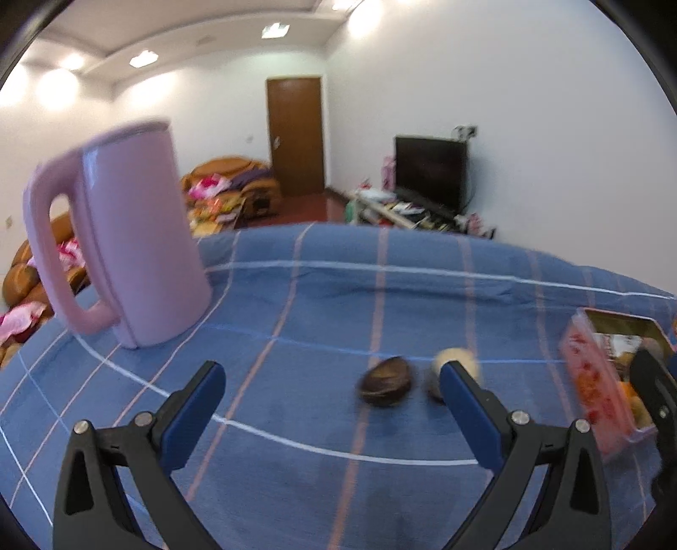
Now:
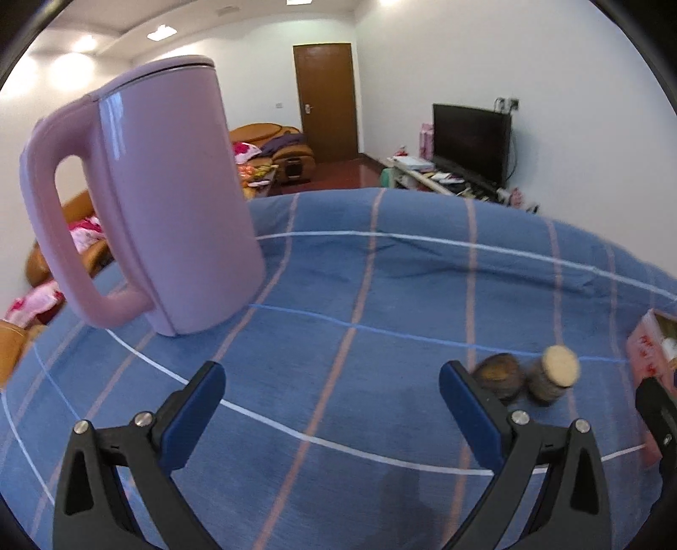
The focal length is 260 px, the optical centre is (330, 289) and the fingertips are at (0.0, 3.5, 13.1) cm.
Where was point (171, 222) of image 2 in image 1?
[134, 255]
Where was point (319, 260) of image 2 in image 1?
[253, 287]
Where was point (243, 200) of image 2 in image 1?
[191, 238]
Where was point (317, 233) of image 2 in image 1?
[252, 264]
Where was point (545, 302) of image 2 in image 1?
[456, 312]
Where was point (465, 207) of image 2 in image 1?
[377, 234]
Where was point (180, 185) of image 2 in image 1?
[141, 227]
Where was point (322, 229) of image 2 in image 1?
[256, 260]
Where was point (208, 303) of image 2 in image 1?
[163, 320]
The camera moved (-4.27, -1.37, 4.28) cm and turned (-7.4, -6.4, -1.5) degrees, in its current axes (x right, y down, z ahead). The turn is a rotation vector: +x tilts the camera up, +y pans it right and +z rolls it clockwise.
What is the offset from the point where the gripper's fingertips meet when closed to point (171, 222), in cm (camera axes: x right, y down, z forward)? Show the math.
Match in image 1: (134, 255)
Lens distortion: too large to triangulate
Depth: about 14.9 cm
Right of the camera: about -10.9 cm
Down from the camera: about -4.6 cm
Offset = (right, down, depth) - fingertips = (-10.9, -4.6, 14.9) - (0.0, 3.5, 13.1) = (-10.9, -8.1, 1.8) cm
Would the fingertips close on that exact spot? no
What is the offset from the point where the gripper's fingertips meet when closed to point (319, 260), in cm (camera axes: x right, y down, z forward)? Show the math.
Match in image 1: (253, 287)
Lens distortion: too large to triangulate
Depth: about 24.7 cm
Right of the camera = (x - centre x) * depth / focal length = (319 - 330) * 24.7 / 260 = -1.0 cm
Down from the camera = (y - centre y) * depth / focal length = (260 - 289) * 24.7 / 260 = -2.8 cm
Offset = (right, down, depth) - fingertips = (-1.0, -2.8, 24.7) - (0.0, 3.5, 13.1) = (-1.0, -6.3, 11.6) cm
Would the fingertips close on that exact spot? no
